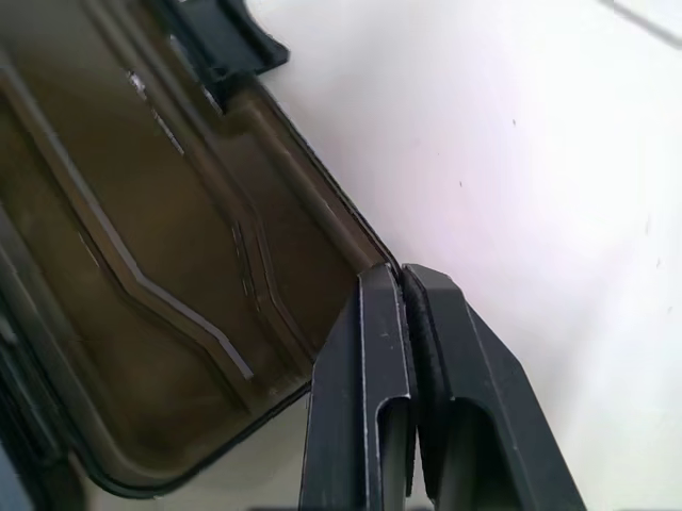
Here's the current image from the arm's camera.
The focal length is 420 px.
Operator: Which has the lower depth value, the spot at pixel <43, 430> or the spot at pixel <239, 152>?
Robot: That's the spot at pixel <43, 430>.
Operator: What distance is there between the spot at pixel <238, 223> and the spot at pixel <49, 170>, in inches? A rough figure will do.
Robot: 2 inches or so.
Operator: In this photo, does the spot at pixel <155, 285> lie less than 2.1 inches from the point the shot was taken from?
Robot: No.
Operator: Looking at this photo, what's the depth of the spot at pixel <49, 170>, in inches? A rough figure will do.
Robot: Looks like 5 inches.
